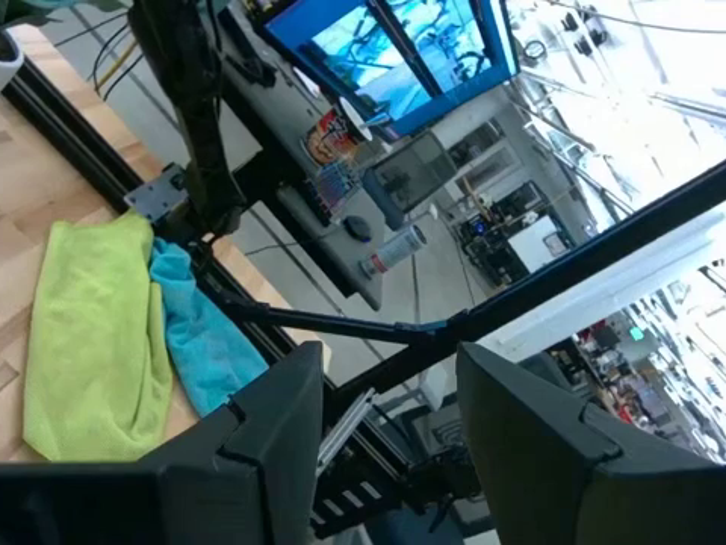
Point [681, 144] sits 4.218m from the camera.
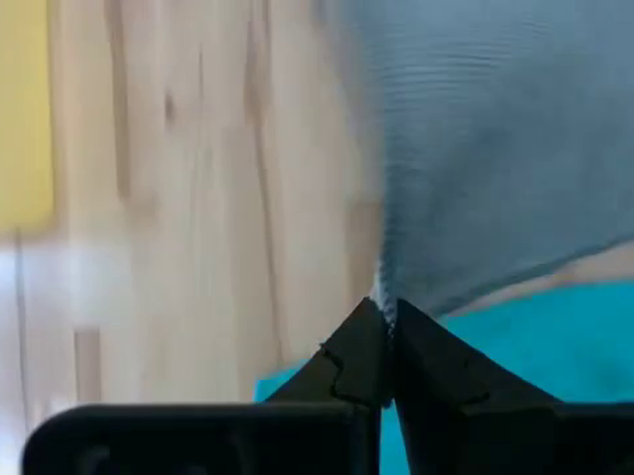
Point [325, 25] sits 0.308m from the camera.
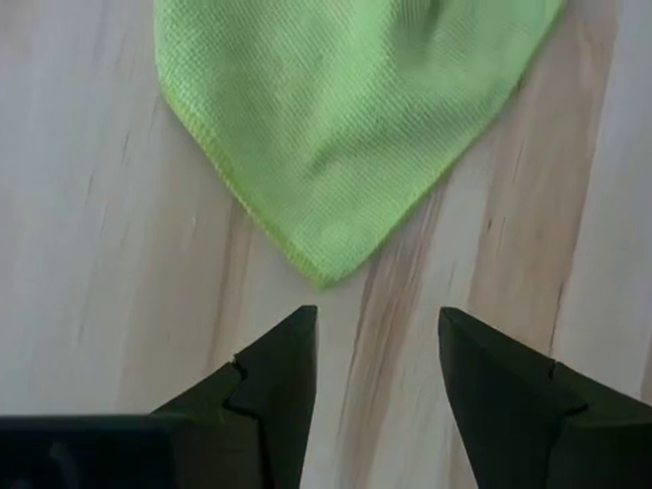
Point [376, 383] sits 0.177m from the camera.
